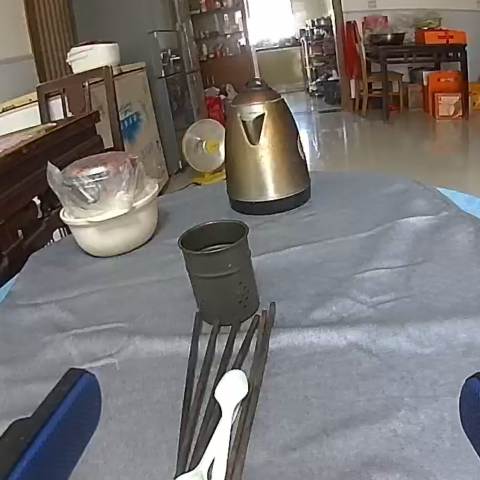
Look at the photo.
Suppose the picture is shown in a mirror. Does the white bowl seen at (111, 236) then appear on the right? yes
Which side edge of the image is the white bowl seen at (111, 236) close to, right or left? left
